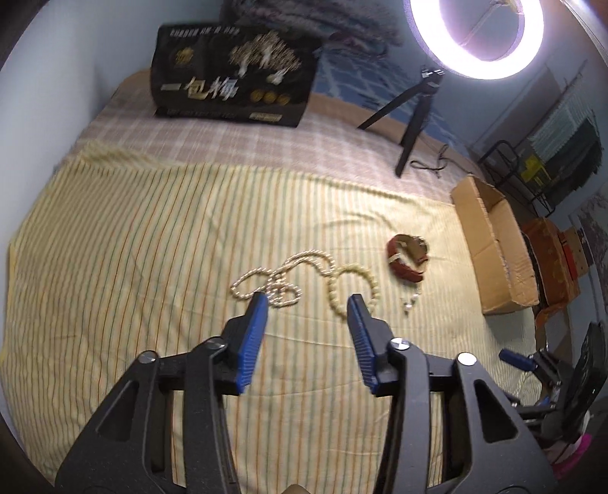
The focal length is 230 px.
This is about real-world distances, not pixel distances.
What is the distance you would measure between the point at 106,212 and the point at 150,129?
0.149m

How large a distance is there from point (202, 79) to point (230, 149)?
115mm

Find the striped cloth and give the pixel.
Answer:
(133, 266)

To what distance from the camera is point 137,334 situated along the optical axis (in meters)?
0.148

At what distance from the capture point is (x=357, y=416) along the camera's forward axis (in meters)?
0.172

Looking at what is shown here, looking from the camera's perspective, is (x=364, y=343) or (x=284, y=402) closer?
(x=364, y=343)

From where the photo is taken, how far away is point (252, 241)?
0.226 meters

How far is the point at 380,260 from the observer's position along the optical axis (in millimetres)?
266

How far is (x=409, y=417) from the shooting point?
43 mm

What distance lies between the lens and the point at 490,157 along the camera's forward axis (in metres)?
1.713

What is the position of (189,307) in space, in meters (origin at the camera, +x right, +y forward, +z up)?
(-0.098, 0.177, -0.058)

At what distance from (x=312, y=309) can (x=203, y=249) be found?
11.7 cm

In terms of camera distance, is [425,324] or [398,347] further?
[425,324]

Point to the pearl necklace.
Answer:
[279, 281]

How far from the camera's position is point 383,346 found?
7.6 centimetres

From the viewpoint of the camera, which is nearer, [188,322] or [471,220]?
[188,322]

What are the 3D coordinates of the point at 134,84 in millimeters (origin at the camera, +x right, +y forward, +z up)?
(-329, 282, 299)

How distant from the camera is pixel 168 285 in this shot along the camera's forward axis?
0.177 meters

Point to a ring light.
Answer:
[477, 38]

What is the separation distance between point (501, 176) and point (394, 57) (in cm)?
164.4
